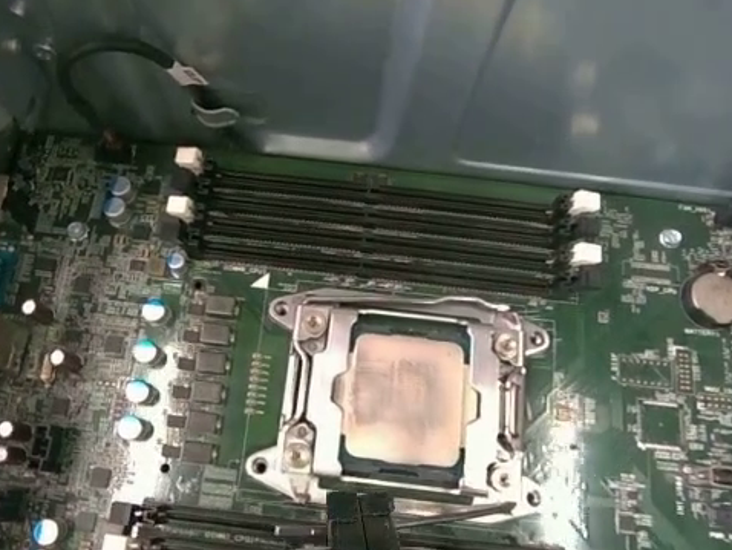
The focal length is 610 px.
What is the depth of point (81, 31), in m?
0.187
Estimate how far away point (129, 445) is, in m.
0.209
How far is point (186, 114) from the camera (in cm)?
22.5
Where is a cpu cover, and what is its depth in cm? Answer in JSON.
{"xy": [322, 403], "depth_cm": 20.8}
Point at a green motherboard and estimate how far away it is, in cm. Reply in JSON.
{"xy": [694, 419], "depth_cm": 21.5}
